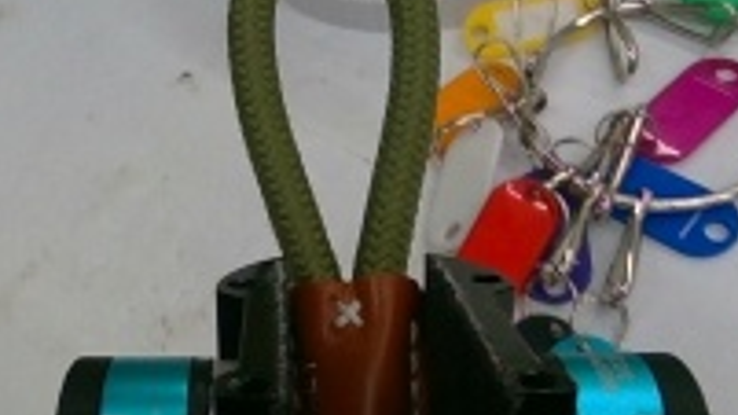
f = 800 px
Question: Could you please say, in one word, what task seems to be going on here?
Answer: Grasping

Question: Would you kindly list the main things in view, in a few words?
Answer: Green cord loop, brown leather piece, colorful tags, metal rings and clips, black gripper jaws

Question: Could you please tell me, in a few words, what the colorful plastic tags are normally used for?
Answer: Labeling and identifying keys

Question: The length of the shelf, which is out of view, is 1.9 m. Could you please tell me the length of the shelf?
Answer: The shelf is 1.9 m long.

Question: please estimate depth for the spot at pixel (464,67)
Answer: around 0.300 m

